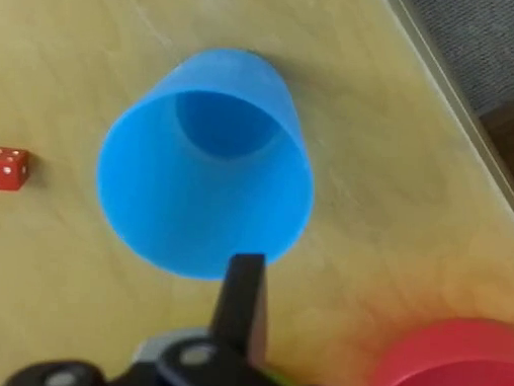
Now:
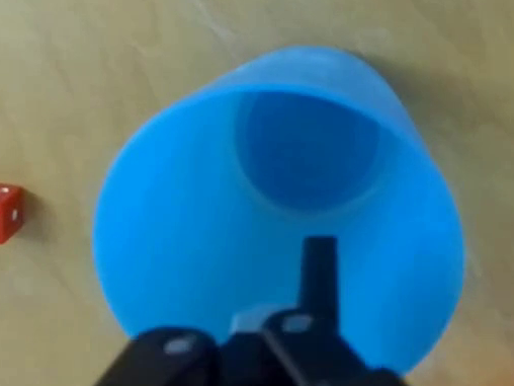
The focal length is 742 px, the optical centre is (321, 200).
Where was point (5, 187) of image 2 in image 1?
[16, 151]
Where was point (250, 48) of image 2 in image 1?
[183, 49]
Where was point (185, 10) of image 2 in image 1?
[137, 26]
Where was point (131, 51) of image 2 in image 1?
[101, 54]
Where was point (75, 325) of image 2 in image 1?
[68, 247]
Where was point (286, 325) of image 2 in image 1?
on the gripper
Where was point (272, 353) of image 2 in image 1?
on the gripper
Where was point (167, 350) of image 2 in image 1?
on the gripper
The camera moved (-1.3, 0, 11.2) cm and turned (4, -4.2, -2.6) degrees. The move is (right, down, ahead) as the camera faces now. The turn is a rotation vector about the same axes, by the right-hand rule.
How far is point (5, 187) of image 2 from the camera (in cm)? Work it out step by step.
In image 1: (16, 151)
Lens distortion: small
Corrected for the turn = (16, 151) rotated by (-4, 4.2, 2.6) degrees = (80, 191)
Shift in x = 80 − 5 = 75 px
Pixels from centre = 80 − 321 = -241 px
Depth = (focal length × move right − pixels from centre × move ahead) / shift = (742 × (-1.3) − (-241) × 11.2) / 75 = (-964.6 − (-2699.2)) / 75 = 1734.6 / 75 = 23.1 cm
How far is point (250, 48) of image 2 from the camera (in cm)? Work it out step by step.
In image 1: (183, 49)
Lens distortion: small
Corrected for the turn = (183, 49) rotated by (-4, 4.2, 2.6) degrees = (246, 99)
Shift in y = 99 − 48 = 51 px
Pixels from centre = 99 − 200 = -101 px
Depth = (focal length × move down − pixels from centre × move ahead) / shift = (742 × 0 − (-101) × 11.2) / 51 = (0 − (-1131.2)) / 51 = 1131.2 / 51 = 22.2 cm
